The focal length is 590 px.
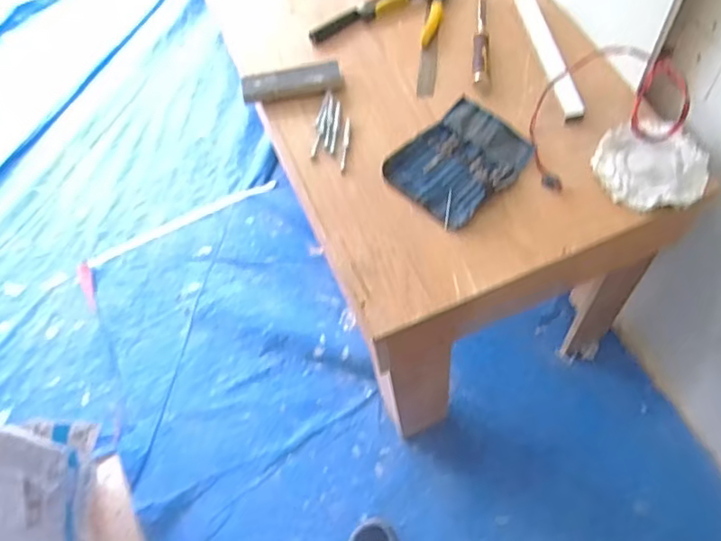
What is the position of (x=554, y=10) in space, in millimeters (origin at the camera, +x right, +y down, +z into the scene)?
(366, -488, 1070)

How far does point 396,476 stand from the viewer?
1.320 metres

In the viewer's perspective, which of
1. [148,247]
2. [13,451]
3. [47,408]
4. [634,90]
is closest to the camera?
[634,90]

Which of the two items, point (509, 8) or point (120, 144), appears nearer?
point (509, 8)

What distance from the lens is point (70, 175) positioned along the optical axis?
186.8 centimetres

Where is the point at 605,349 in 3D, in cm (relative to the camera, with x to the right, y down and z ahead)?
(61.4, 19.8, 141.1)

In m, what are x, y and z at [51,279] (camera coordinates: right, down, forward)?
(-0.825, 0.026, 1.675)

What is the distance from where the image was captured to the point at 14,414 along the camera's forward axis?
148.5cm

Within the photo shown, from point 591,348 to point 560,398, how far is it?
0.528 feet

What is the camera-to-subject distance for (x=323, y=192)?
94.1cm

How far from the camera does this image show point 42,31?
2206mm

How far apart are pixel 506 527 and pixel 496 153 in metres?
0.816

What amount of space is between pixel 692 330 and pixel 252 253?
1110 millimetres

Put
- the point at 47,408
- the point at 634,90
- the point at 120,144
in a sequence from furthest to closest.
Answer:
1. the point at 120,144
2. the point at 47,408
3. the point at 634,90

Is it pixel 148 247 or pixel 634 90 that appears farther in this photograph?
pixel 148 247

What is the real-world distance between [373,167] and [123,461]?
92.9 cm

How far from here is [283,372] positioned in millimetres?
1476

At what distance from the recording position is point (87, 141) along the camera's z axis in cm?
194.6

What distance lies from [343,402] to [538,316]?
0.533 m

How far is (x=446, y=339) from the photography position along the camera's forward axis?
3.433 ft

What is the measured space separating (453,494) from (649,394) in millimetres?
528

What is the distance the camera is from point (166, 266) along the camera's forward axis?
1.637 m

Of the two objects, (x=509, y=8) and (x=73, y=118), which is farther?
(x=73, y=118)
